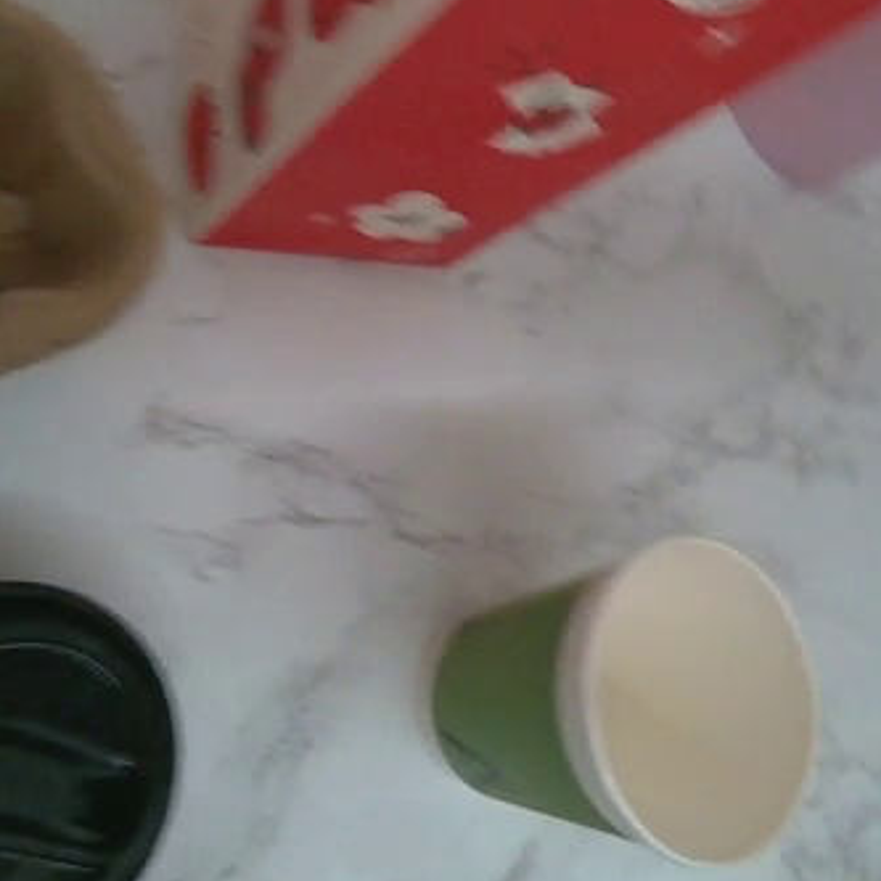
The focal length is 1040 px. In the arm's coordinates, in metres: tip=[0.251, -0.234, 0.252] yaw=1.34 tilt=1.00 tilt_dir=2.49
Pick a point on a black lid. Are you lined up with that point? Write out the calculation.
Black lid: at (46, 789)
Spot straight below the gripper: (29, 706)
Offset right in the image: about 0.006 m
Offset up in the image: about -0.017 m
Image right, in the arm's axes = (cos(yaw), sin(yaw)) = (cos(1.34), sin(1.34)) = (0.229, 0.973)
Image up, in the arm's axes = (-sin(yaw), cos(yaw)) = (-0.973, 0.229)
Move = offset right * image right + offset up * image up = 0.006 * (0.229, 0.973) + (-0.017) * (-0.973, 0.229) = (0.018, 0.002) m
Goal = tip + move = (0.251, -0.234) + (0.018, 0.002) = (0.269, -0.232) m
Length of the move = sqrt(0.018^2 + 0.002^2) = 0.018 m
Lined up (within 0.02 m)? 0.018 < 0.02, so yes
